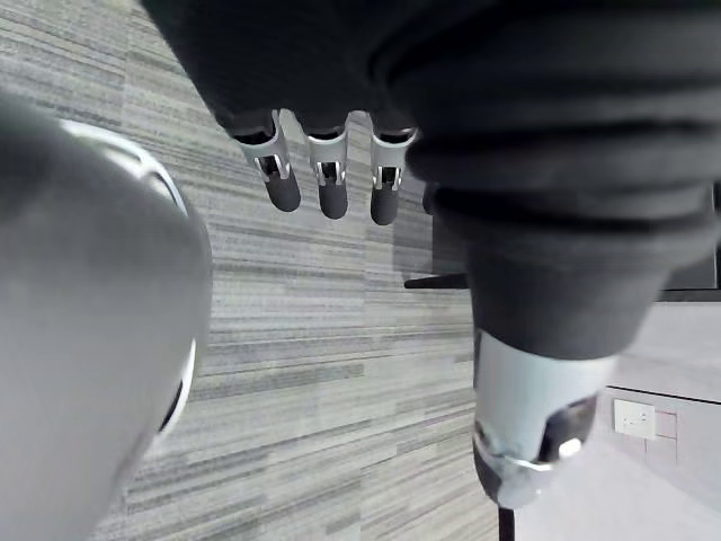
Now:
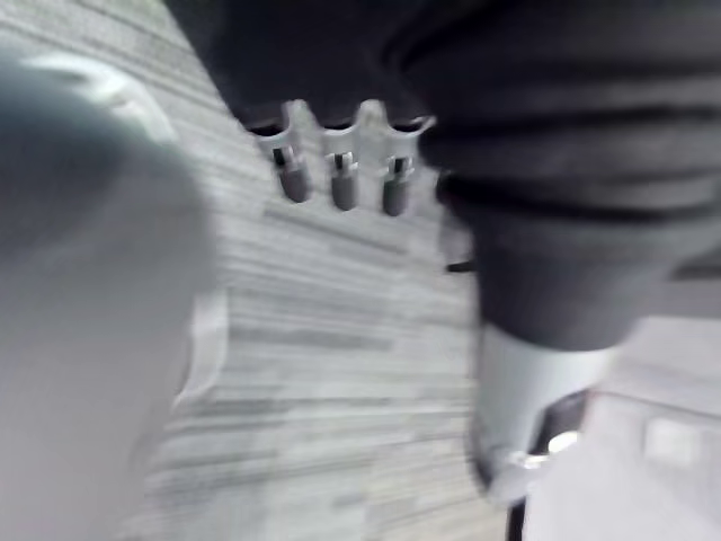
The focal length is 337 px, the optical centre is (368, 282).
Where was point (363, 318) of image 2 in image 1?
[331, 351]
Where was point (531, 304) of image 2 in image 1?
on the gripper
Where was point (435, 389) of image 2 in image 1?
[412, 400]
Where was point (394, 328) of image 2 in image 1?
[364, 353]
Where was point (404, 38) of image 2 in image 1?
on the gripper
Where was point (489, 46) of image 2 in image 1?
on the gripper
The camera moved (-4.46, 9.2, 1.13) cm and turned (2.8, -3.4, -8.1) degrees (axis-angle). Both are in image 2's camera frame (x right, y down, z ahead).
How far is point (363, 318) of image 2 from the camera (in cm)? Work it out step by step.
Same point in image 1: (331, 351)
Lens distortion: small
Corrected for the turn = (331, 351) rotated by (-2.8, 3.4, 8.1) degrees = (340, 363)
Disparity in y = 363 − 318 = 45 px
Pixels from centre = 363 − 282 = 81 px
Depth = (focal length × move down − pixels from centre × move ahead) ÷ disparity = (337 × 9.2 − 81 × 1.13) ÷ 45 = (3100.4 − 91.53) ÷ 45 = 3008.87 ÷ 45 = 66.9 cm
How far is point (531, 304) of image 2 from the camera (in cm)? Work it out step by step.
Same point in image 1: it moves with the camera, so can't triangulate
Depth by eye ≈ 5.9 cm
